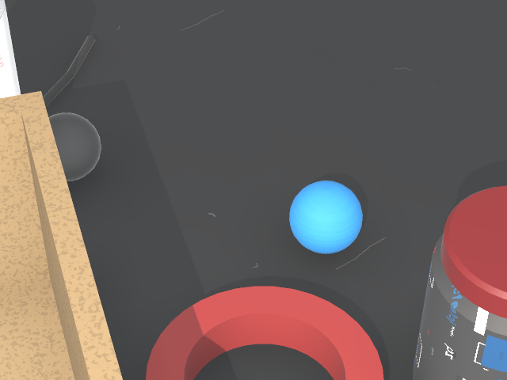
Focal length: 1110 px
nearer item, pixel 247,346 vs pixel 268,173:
Pixel 247,346
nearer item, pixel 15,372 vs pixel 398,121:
Pixel 15,372
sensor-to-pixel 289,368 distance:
55.6 centimeters
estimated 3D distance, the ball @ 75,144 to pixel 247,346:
15.6 centimeters
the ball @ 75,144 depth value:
62.9 centimeters
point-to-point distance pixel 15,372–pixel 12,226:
7.2 centimeters
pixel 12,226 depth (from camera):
56.0 centimeters
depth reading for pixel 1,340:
56.4 centimeters
